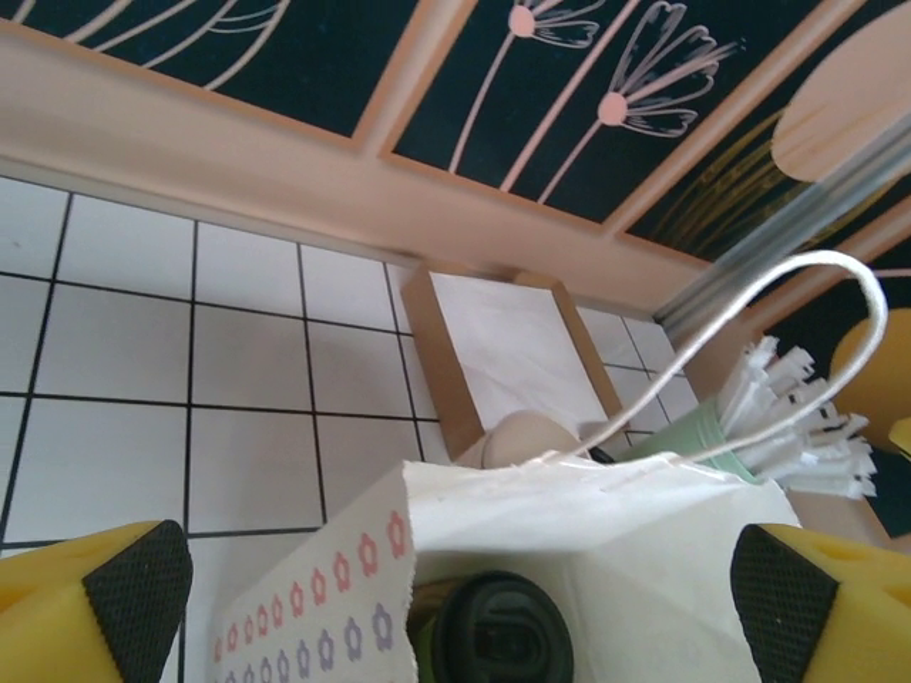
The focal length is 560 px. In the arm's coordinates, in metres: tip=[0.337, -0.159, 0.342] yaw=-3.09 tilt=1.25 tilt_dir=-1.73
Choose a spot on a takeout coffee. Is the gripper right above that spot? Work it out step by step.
Takeout coffee: at (501, 636)
Where the gripper would land: below the image
Offset right in the image ~ 0.158 m
Offset up in the image ~ 0.052 m
Image right, in the arm's axes = (cos(yaw), sin(yaw)) = (cos(-3.09), sin(-3.09)) = (-0.999, -0.052)
Image up, in the arm's axes = (-sin(yaw), cos(yaw)) = (0.052, -0.999)
Move = offset right * image right + offset up * image up = 0.158 * (-0.999, -0.052) + 0.052 * (0.052, -0.999) = (-0.155, -0.060) m
New position = tip + move = (0.337, -0.159) + (-0.155, -0.060) = (0.182, -0.219) m
Distance to move = sqrt((-0.155)**2 + (-0.060)**2) = 0.166 m
Lined up (within 0.02 m)? 0.166 >= 0.02, so no
